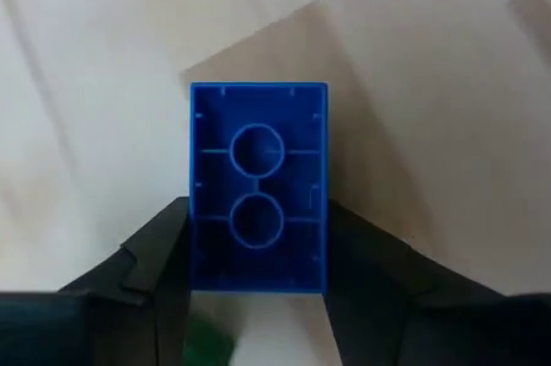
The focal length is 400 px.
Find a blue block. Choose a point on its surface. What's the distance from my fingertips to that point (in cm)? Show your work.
Where the fingertips would meet: at (255, 218), depth ≈ 11.0 cm
Blue block: at (257, 120), depth ≈ 9.7 cm
Ahead = object depth - fingertip depth = 9.7 - 11.0 = -1.3 cm
Right of the fingertips ≈ -0.1 cm
Down from the fingertips ≈ -2.6 cm
Distance = √(ahead² + right² + down²) = √((-1.3)² + (-0.1)² + (-2.6)²) = 2.9 cm
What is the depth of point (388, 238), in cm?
8.0
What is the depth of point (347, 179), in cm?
11.4
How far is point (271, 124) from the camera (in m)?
0.097
